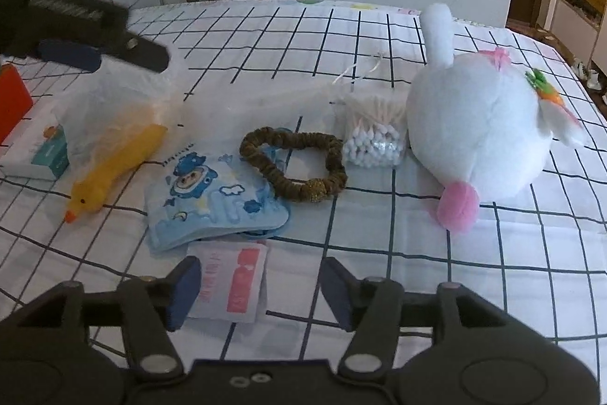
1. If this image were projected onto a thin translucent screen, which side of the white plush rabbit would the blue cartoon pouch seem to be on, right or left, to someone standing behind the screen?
right
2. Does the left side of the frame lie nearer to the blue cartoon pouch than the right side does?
yes
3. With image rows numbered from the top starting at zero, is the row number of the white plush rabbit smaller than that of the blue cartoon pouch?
yes
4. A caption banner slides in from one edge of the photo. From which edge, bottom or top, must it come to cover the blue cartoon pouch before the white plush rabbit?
bottom
